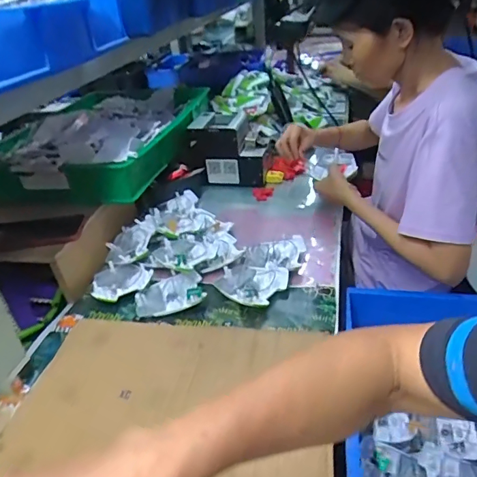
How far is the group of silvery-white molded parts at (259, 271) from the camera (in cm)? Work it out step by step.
Edge pixels: (231, 300), (301, 237)
True span ≈ 16.3 cm
Apparent span = sqrt((301 - 231)^2 + (300 - 237)^2) = 94 px
Focal length ≈ 440 px
Depth = focal length * true span / apparent span = 440 * 16.3 / 94 = 76.3 cm
